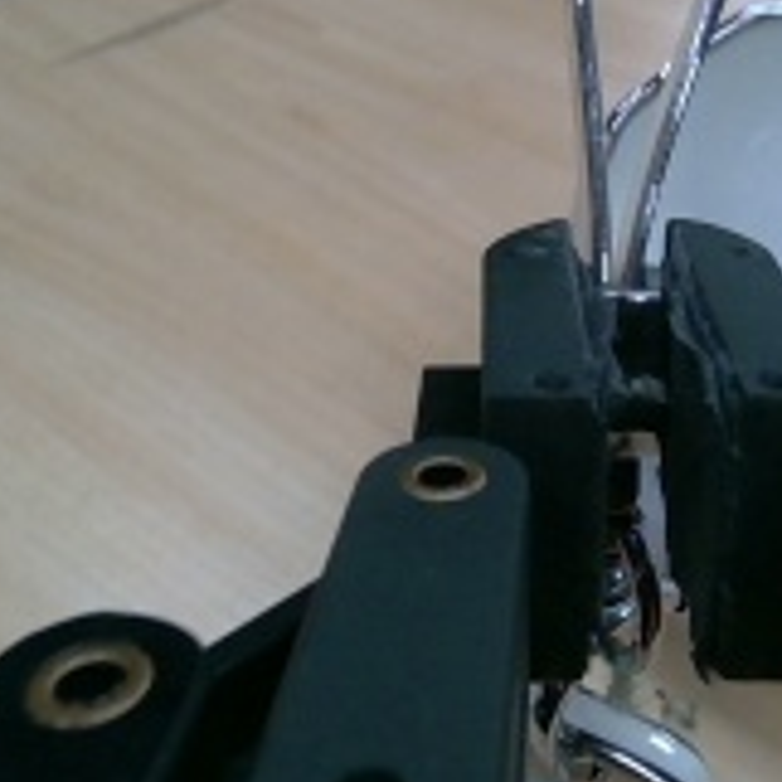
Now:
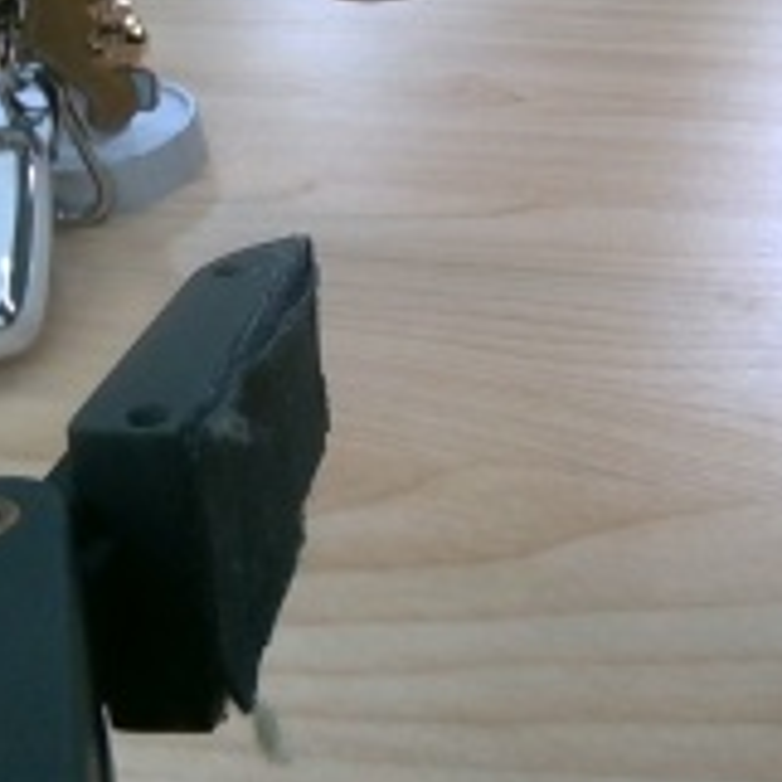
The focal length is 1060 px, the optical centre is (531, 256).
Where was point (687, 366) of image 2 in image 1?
out of view
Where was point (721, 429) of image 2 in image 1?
out of view
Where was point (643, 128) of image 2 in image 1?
out of view
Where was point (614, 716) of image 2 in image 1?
out of view
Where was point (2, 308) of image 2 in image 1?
out of view
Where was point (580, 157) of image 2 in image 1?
out of view
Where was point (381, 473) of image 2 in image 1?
out of view
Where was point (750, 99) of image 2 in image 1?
out of view
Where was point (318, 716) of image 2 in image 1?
out of view
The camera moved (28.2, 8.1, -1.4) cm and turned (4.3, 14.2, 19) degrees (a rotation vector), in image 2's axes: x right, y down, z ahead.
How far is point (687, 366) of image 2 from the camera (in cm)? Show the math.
Same point in image 1: out of view, so can't triangulate
Depth ~ 22.9 cm
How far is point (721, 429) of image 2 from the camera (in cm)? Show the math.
Same point in image 1: out of view, so can't triangulate
Depth ~ 21.2 cm
